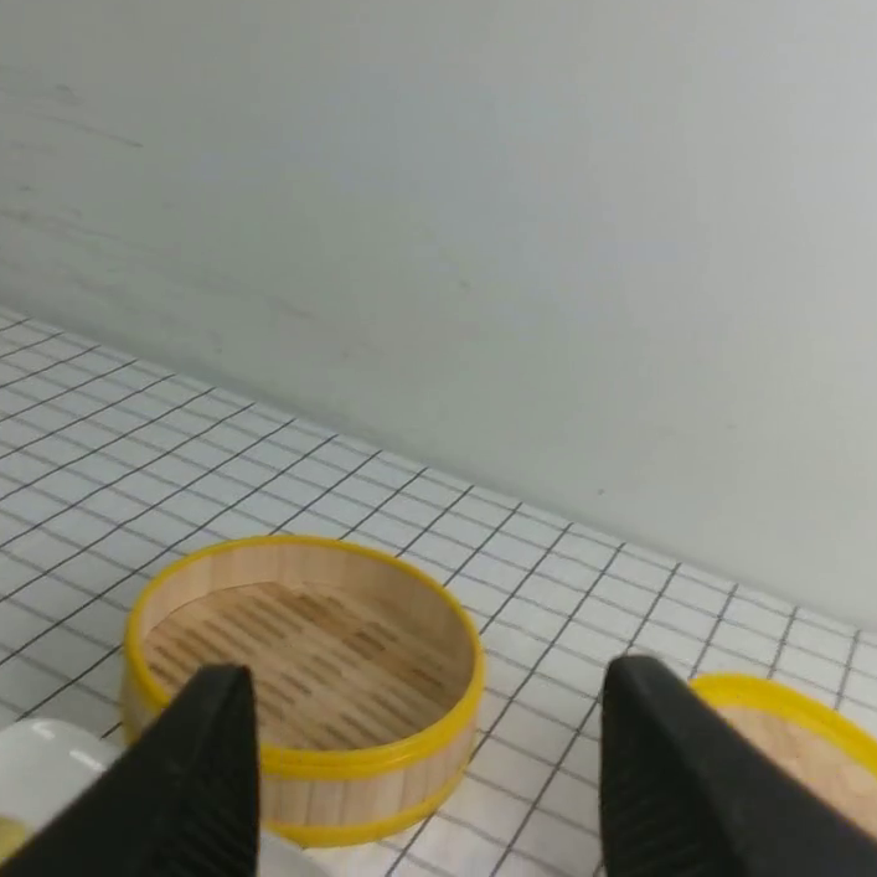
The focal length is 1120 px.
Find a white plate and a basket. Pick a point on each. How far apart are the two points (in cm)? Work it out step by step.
White plate: pixel (26, 773), depth ≈ 64.4 cm
Basket: pixel (351, 636), depth ≈ 76.0 cm
Gap in the image plane ≈ 19.1 cm
Depth gap = 76.0 − 64.4 = 11.6 cm
Distance = √(gap in the image plane² + depth gap²) = √(19.1² + 11.6²) = 22.3 cm
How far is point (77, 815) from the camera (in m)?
0.086
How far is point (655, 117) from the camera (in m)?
0.822
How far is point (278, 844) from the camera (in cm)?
60.4
